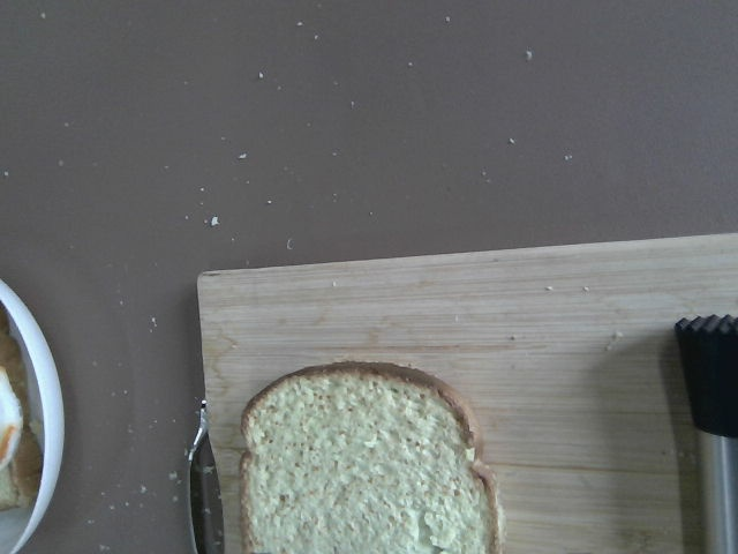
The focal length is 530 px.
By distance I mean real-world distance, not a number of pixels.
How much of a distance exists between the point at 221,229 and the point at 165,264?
0.133 ft

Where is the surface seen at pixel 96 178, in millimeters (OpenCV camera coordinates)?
(-156, -55, 303)

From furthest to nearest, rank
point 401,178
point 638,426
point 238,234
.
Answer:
1. point 238,234
2. point 401,178
3. point 638,426

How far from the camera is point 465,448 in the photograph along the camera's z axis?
0.206m

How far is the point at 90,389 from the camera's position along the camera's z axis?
0.309m

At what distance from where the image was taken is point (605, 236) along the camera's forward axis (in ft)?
0.721

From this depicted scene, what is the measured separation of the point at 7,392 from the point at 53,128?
0.504 ft

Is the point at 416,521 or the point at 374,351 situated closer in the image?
the point at 416,521

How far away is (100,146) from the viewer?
0.990ft

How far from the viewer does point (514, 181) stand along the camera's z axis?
0.231 metres

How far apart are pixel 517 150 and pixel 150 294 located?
0.674 ft

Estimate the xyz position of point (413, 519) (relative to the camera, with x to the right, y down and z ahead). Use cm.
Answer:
(1.7, 9.8, 21.3)

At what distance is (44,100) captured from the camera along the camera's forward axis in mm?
314

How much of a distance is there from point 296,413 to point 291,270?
65 millimetres

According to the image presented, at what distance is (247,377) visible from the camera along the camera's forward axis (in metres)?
0.256

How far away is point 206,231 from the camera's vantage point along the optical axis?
0.923 feet

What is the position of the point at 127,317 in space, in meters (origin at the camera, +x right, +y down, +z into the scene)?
(-0.136, 0.024, 0.299)

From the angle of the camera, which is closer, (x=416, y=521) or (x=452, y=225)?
(x=416, y=521)

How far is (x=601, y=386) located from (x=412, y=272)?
3.41 inches

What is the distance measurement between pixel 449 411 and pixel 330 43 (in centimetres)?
17.9

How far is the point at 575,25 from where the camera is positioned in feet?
0.728

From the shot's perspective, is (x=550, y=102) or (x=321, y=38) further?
(x=321, y=38)

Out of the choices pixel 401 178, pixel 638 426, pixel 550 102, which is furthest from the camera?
pixel 401 178
